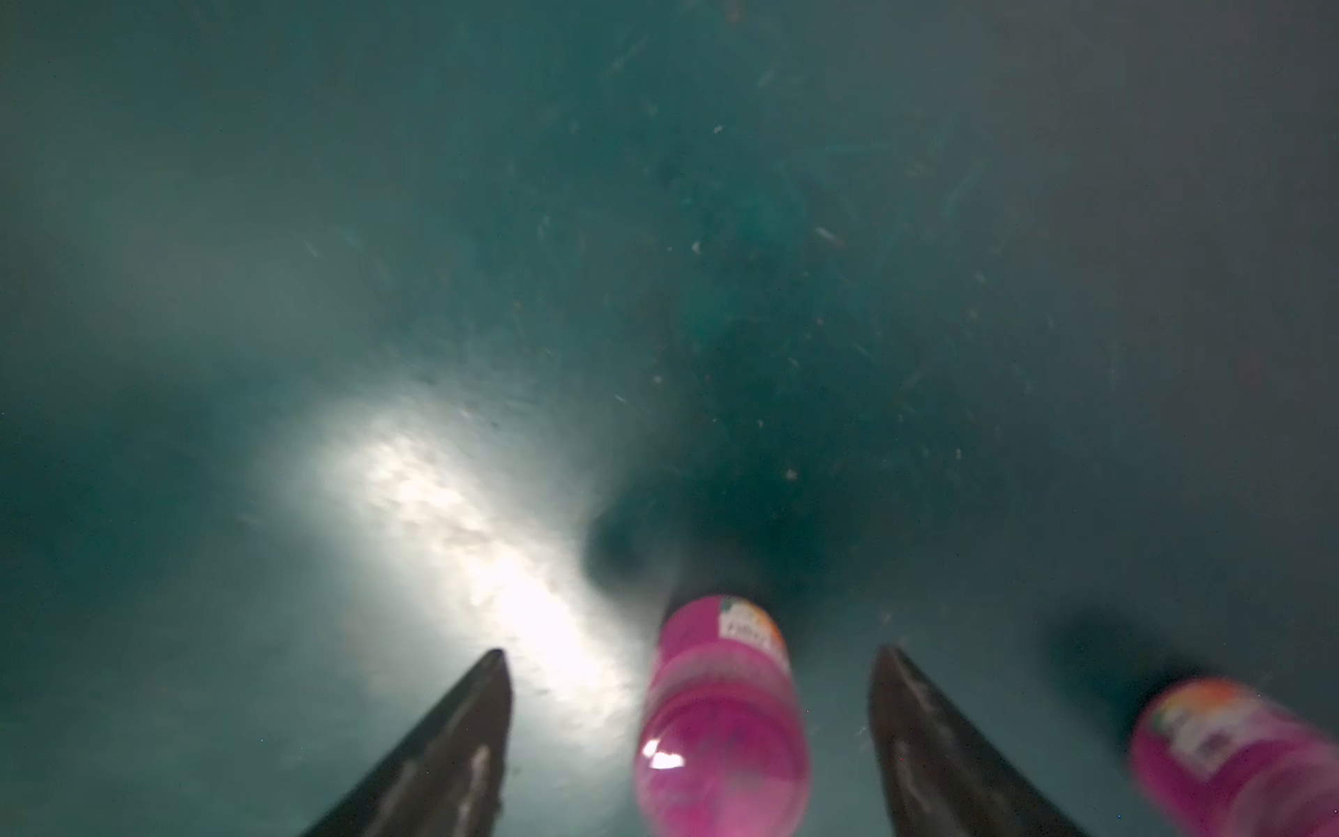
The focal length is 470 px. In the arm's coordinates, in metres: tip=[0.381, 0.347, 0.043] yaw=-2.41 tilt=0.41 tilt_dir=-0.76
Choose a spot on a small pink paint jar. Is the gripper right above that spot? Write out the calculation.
Small pink paint jar: pixel (723, 723)
Where the gripper would land: (685, 676)
Offset right in the picture ≈ 0.007 m
Offset up in the picture ≈ 0.000 m
Picture right, in the arm's axes = (cos(yaw), sin(yaw)) = (cos(-2.41), sin(-2.41)) = (-0.744, -0.668)
Picture up, in the arm's axes = (-sin(yaw), cos(yaw)) = (0.668, -0.744)
Move = offset right · picture right + offset up · picture up = 0.007 · (-0.744, -0.668) + 0.000 · (0.668, -0.744) = (-0.005, -0.005) m
Goal = tip + move = (0.381, 0.347) + (-0.005, -0.005) = (0.376, 0.342) m
Length of the move = √((-0.005)² + (-0.005)²) = 0.007 m
Lined up (within 0.02 m)? 0.007 < 0.02, so yes
